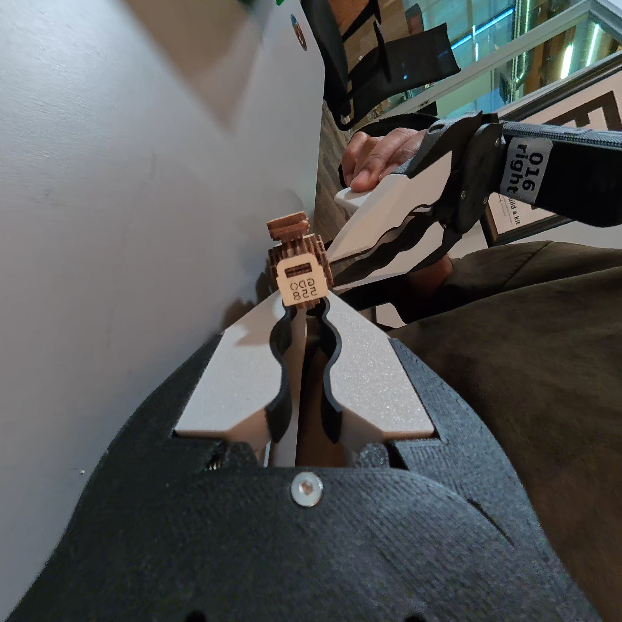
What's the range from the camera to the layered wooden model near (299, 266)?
Estimated at 9.7 centimetres.
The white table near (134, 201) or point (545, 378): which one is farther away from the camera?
Point (545, 378) lies farther out.
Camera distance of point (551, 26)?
Its depth is about 245.6 centimetres.
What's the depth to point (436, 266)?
That's 37.2 centimetres.
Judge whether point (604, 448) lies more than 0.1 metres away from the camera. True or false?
True
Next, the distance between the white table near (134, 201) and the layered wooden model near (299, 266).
6.9 centimetres or so.
